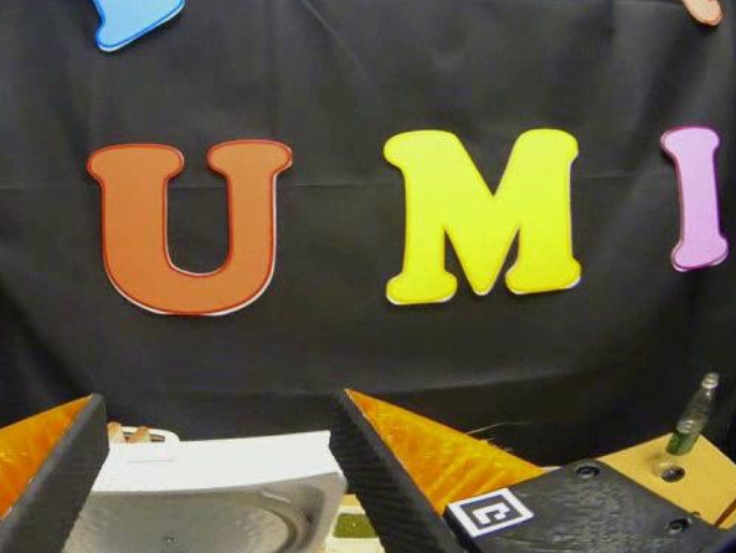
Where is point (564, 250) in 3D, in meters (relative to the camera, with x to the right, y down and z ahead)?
(0.339, -0.034, 0.755)

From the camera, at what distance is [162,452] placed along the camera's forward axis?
0.789 feet

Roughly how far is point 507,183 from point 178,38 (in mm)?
579

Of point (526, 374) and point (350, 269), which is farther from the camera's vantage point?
point (526, 374)

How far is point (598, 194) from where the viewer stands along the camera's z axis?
2.437 feet

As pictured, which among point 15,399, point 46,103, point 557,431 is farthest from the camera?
point 557,431

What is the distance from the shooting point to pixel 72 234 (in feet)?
2.018

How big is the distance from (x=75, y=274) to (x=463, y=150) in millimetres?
648

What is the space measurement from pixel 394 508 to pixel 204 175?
64.2cm

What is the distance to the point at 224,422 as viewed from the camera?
715 mm

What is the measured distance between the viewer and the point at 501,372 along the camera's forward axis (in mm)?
776

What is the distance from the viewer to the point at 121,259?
64.2 centimetres

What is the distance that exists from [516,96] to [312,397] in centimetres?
63.2

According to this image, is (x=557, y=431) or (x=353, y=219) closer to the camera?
(x=353, y=219)

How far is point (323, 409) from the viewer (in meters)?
0.738

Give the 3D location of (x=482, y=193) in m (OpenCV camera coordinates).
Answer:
(0.185, -0.139, 0.720)

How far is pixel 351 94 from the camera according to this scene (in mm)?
657

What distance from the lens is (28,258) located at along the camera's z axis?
598 millimetres

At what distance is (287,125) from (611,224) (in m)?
0.593

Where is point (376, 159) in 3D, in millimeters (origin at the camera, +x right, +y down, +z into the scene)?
(17, -196, 687)

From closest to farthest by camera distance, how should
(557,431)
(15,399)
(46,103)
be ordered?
(46,103) < (15,399) < (557,431)

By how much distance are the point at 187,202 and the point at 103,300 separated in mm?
225

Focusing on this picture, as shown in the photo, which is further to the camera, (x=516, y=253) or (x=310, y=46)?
(x=516, y=253)
